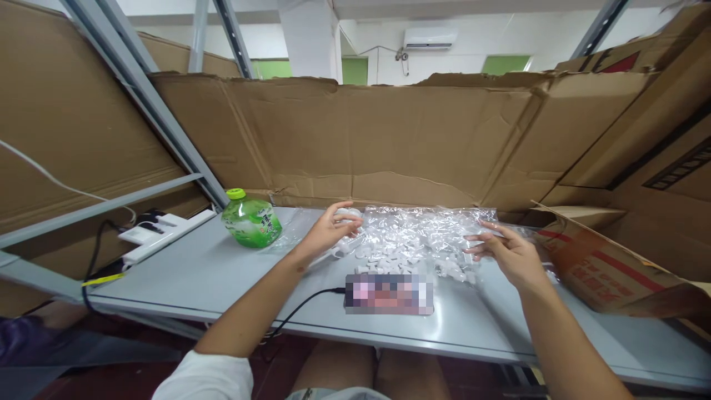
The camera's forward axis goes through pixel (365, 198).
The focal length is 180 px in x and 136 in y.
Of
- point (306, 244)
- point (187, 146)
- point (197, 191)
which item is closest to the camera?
point (306, 244)

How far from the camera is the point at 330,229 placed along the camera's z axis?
0.29 meters

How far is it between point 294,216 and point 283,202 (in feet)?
0.35

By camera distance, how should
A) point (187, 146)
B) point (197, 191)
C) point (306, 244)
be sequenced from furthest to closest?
1. point (197, 191)
2. point (187, 146)
3. point (306, 244)

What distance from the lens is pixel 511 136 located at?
0.41 metres

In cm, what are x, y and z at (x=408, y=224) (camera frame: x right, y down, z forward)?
(12.1, 9.8, 49.5)

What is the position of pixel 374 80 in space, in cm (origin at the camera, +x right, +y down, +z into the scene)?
(14.2, -253.5, 284.5)

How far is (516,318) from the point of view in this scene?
307 millimetres

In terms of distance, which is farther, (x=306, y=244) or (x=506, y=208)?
(x=506, y=208)

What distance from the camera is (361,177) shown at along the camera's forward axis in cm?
55.4

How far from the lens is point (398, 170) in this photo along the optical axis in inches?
20.76

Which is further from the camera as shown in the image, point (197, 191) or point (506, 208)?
point (197, 191)

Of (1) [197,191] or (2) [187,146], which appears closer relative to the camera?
(2) [187,146]

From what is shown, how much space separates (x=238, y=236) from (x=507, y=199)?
0.73m

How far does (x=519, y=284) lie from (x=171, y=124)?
0.86m

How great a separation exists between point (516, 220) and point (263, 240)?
0.75 metres

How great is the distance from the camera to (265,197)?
62.2 cm

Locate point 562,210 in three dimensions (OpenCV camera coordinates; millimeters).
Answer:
(490, 39, 438)

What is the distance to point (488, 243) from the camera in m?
0.29

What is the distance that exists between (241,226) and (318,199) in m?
0.26

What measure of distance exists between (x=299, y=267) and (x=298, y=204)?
1.298 feet

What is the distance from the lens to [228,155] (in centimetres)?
53.4

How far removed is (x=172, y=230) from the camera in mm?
475
